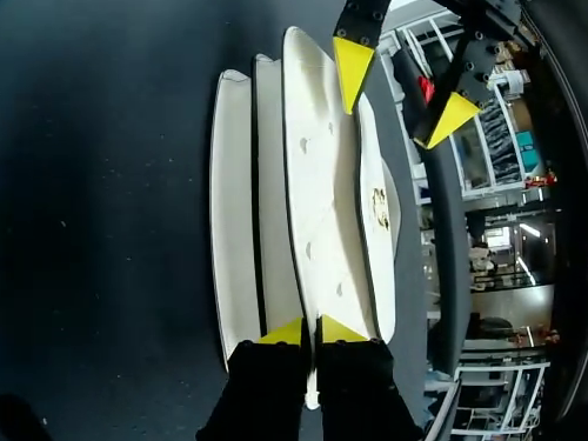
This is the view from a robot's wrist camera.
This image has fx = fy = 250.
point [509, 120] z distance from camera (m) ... 1.7
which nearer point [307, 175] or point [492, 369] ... point [307, 175]
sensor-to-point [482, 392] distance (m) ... 1.9
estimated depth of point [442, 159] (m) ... 0.9
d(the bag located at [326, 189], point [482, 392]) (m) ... 3.8
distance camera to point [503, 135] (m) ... 1.7
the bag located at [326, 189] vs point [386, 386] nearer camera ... point [386, 386]
